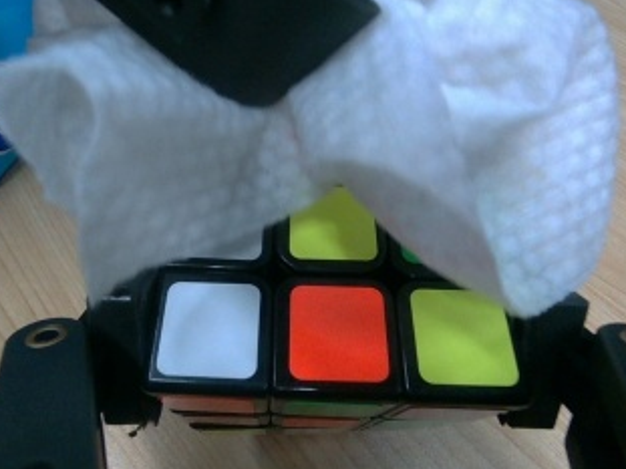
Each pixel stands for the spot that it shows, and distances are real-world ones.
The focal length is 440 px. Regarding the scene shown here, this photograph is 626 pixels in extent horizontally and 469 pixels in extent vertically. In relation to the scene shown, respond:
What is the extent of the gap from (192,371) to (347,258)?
0.028 meters

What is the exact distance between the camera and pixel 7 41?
0.156 meters

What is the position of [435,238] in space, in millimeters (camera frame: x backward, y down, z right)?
(-66, 1, 18)

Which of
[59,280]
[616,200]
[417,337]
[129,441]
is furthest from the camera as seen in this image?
[616,200]

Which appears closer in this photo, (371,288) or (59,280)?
(371,288)

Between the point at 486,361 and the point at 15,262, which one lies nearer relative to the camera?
the point at 486,361

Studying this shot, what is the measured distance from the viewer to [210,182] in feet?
0.208

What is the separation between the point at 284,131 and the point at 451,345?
0.038m

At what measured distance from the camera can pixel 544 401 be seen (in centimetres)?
7.4

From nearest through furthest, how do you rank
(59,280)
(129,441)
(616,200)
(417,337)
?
(417,337) < (129,441) < (59,280) < (616,200)

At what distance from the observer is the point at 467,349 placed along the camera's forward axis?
0.209 feet

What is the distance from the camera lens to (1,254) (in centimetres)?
15.3

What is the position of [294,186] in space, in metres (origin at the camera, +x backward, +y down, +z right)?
(-0.069, -0.008, -0.003)

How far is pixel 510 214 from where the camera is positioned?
0.224ft

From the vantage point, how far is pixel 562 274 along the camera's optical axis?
0.071 meters

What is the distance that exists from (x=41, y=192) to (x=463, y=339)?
0.176 meters

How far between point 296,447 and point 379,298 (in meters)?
0.093

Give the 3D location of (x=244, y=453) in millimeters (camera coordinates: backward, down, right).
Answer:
(-133, 68, -21)

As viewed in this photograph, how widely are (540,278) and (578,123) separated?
0.91 inches

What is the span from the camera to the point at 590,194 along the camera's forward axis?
0.225 feet

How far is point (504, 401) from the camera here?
2.45 inches

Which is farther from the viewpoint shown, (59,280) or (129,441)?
(59,280)

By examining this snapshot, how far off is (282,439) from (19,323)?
0.323 feet
